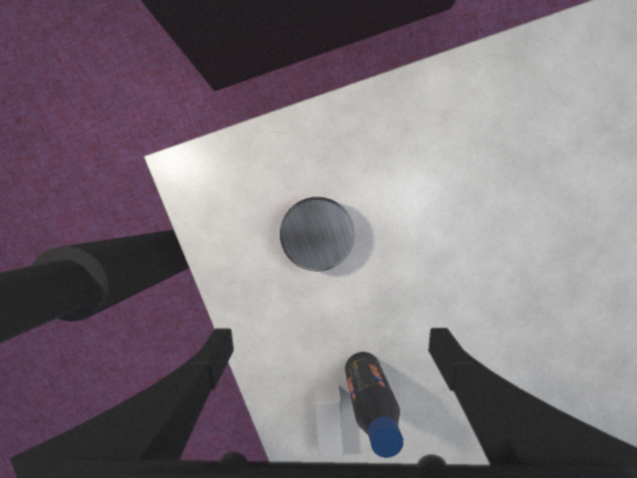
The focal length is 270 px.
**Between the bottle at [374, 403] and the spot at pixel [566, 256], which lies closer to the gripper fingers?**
the bottle at [374, 403]

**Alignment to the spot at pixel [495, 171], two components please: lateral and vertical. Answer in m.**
right: 0.206 m, up: 0.058 m

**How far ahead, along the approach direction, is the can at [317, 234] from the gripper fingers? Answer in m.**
roughly 0.201 m

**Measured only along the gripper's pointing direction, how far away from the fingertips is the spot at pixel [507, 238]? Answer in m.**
roughly 0.250 m

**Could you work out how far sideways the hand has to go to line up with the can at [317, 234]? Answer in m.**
left: 0.012 m

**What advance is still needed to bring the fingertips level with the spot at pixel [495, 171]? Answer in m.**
roughly 0.261 m

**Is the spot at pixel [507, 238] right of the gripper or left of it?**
right

